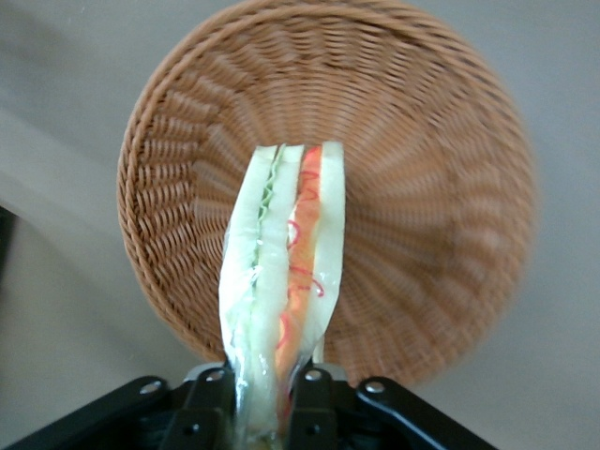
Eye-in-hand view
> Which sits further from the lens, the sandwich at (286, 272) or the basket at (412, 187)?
The basket.
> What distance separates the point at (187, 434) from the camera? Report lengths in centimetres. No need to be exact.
9 centimetres.
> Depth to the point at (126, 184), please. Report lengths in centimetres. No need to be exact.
28 centimetres.
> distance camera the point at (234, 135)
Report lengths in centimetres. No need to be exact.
30 centimetres.
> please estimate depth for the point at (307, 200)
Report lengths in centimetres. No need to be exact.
16 centimetres.
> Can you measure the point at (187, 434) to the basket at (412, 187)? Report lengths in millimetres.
239 millimetres.
